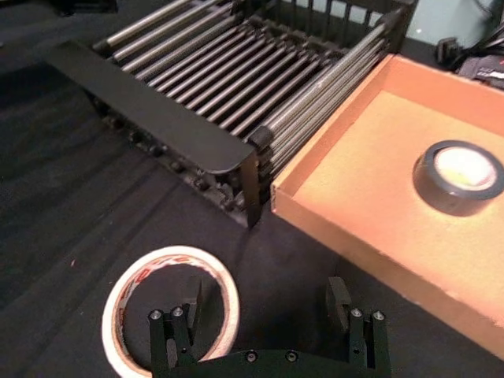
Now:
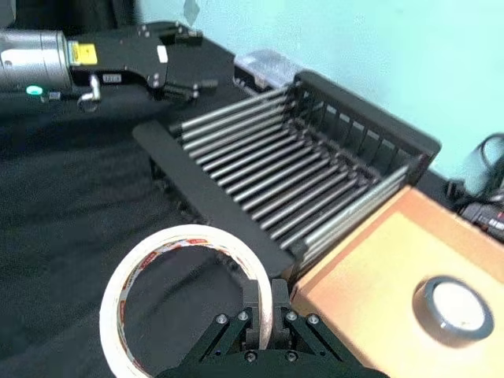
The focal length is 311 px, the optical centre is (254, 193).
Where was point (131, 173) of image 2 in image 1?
[75, 118]
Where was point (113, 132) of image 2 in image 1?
[47, 80]
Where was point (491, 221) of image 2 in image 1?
[493, 73]
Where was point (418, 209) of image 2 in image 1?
[406, 80]
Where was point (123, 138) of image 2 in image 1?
[59, 85]
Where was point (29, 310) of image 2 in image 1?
out of view
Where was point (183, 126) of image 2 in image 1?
[109, 41]
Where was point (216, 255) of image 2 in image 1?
[181, 180]
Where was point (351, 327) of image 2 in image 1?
[347, 220]
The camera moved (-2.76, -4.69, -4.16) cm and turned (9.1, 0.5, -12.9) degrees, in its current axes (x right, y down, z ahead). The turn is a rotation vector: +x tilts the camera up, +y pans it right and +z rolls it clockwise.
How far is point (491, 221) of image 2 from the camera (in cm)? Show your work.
Match in image 1: (493, 73)
Lens distortion: small
With the camera's turn undone = (493, 73) rotated by (-9.1, -0.5, 12.9) degrees = (495, 180)
Disparity in y = 180 - 221 = -41 px
Pixels from centre = 180 - 193 = -13 px
Depth = (focal length * move down - pixels from centre * move ahead) / disparity = (311 * (-4.69) - (-13) * (-4.16)) / (-41) = (-1458.59 - 54.08) / (-41) = -1512.67 / (-41) = 36.9 cm
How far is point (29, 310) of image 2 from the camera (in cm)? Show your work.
Match in image 1: out of view, so can't triangulate
Estimated depth ≈ 27.0 cm
